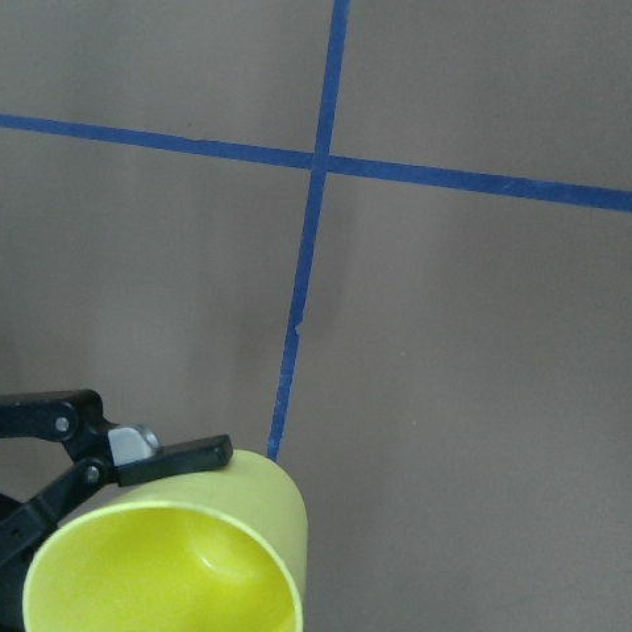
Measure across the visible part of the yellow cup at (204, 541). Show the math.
Physical size ≈ 7.7 cm
Endpoints: (48, 541), (306, 541)
Apparent size = 306 - 48 = 258 px
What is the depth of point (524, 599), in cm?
34.3
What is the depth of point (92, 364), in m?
0.473
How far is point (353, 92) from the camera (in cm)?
35.1
